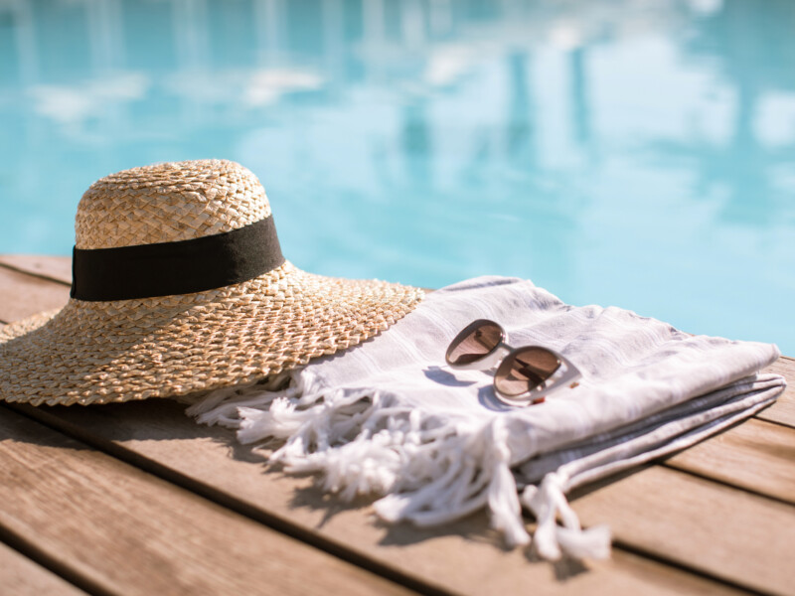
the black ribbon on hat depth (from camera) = 1.114 metres
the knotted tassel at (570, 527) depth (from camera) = 0.849 metres
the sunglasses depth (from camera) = 1.003 metres
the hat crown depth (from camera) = 1.107 metres
